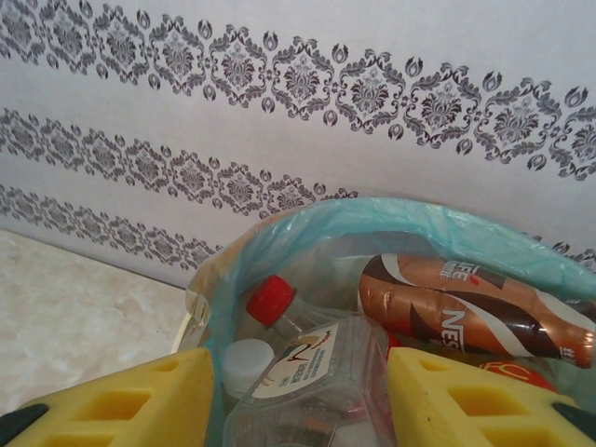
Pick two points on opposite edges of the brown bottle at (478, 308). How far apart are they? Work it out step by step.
Actual size ≈ 5.3 cm
Opposite edges: (466, 351), (489, 271)
Size in pixels = √((489 − 466)² + (351 − 271)²) = 83 px
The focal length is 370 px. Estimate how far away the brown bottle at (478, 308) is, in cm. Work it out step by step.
Distance from the camera = focal length × actual size / size in pixels = 370 × 5.3 / 83 = 23.6 cm
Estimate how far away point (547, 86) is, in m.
0.267
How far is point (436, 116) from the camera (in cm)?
30.4
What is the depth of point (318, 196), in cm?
38.9
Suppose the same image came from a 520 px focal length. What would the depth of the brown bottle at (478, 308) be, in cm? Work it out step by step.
Distance from the camera = focal length × actual size / size in pixels = 520 × 5.3 / 83 = 33.2 cm
